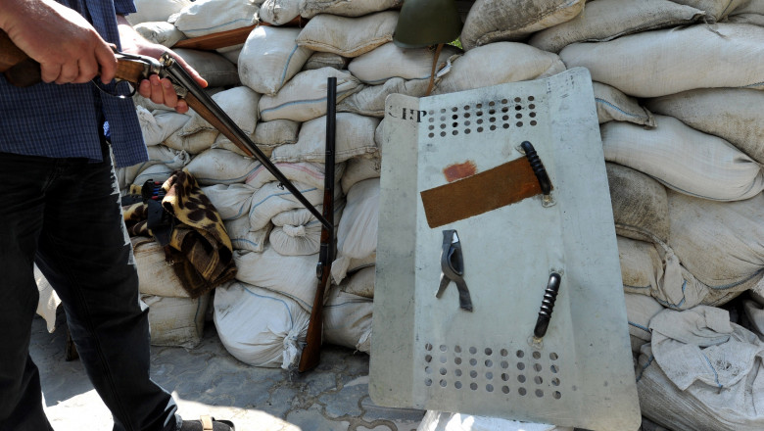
1. In terms of distance to the camera, which is greater: the rifle leaning on sandbags at 326,235 or the sandbag at 683,160?
the rifle leaning on sandbags
2. Estimate depth: the white woven sack at 497,67. No need to be exact.
239 cm
3. The brown tape strip on shield at 480,193 nearer to the lens than the spot at 344,90?
yes
4. What's the camera depth reading for the spot at 528,57? No need to be exact.
237 cm
5. which one closer to camera, the spot at 727,342 or the spot at 499,132?
the spot at 499,132
6. how far the rifle leaning on sandbags at 326,235 from the spot at 528,57
No need to be exact.
113 cm
